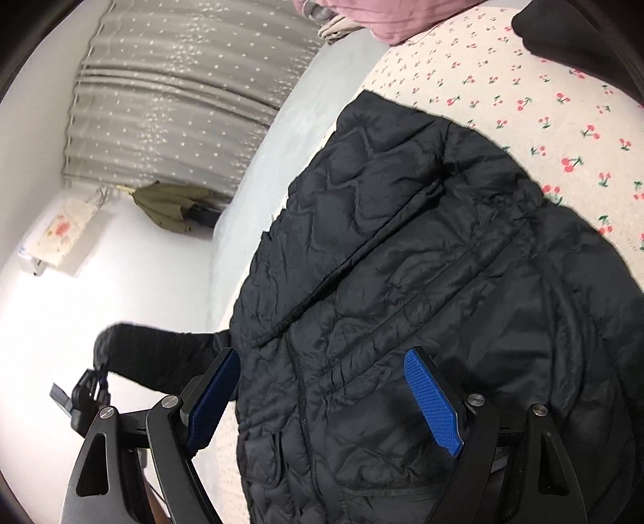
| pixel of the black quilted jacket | (402, 262) |
